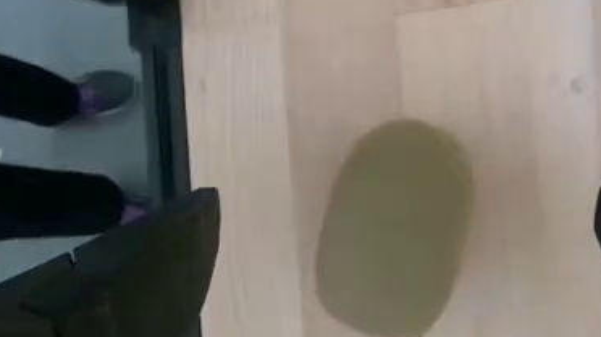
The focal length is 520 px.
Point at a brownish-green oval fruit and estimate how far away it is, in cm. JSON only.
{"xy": [395, 229], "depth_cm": 15.6}
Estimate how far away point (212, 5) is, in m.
0.21
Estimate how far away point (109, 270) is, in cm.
6.9
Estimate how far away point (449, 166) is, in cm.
16.1
